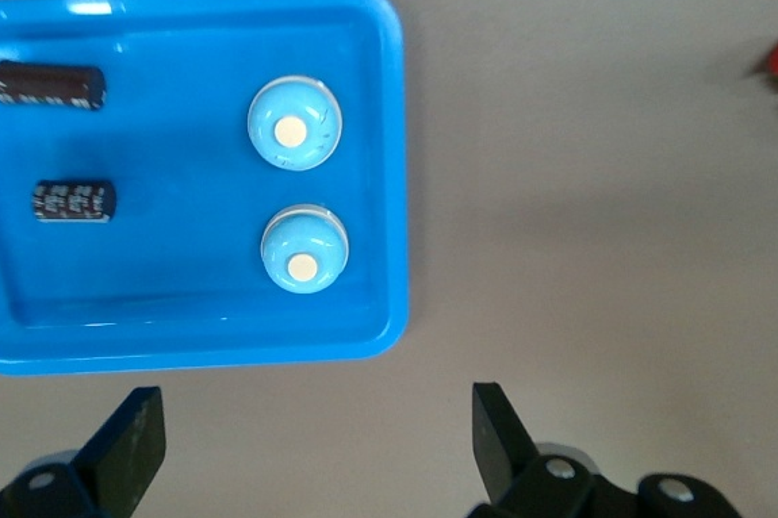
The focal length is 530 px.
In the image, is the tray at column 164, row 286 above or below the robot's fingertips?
The tray at column 164, row 286 appears above the robot's fingertips in the image.
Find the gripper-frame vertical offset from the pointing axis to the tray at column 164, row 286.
You'd move 3.2cm down.
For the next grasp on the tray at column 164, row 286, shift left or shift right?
For the tray, it's left.
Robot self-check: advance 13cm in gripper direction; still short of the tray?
yes
